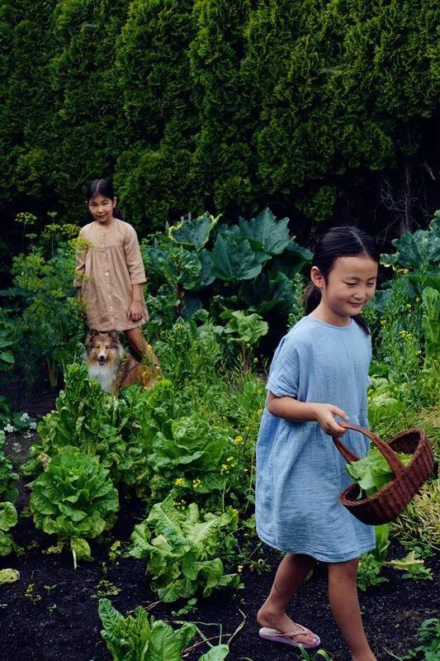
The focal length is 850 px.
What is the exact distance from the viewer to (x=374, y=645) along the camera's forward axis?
3207 mm

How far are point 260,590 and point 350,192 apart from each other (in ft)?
15.0

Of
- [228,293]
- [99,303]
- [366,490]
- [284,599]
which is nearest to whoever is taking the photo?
[366,490]

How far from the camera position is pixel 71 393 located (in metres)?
4.41

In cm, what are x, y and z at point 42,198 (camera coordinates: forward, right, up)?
(818, -171, 127)

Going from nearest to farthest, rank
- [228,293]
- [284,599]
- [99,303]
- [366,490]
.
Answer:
[366,490]
[284,599]
[99,303]
[228,293]

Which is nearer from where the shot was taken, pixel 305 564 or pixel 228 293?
pixel 305 564

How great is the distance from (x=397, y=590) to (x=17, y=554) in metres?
1.78

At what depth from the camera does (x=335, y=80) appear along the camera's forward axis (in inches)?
265

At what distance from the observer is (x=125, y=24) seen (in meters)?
7.44

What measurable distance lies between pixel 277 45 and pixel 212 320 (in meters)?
2.35

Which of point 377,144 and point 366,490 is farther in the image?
point 377,144

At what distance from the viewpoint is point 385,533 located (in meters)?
3.69

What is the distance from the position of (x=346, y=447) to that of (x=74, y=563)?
176 centimetres

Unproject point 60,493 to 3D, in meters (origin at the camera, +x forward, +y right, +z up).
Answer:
(4.10, -0.77, -0.79)

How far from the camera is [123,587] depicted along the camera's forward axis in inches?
147

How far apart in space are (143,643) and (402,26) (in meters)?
5.33

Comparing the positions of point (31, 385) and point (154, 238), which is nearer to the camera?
point (31, 385)

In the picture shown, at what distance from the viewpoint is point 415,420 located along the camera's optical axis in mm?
4641

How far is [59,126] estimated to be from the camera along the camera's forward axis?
25.8 ft

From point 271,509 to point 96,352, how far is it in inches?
116

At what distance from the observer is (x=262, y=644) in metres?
3.27

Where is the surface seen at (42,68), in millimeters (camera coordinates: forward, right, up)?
(7828, -1640, 2415)
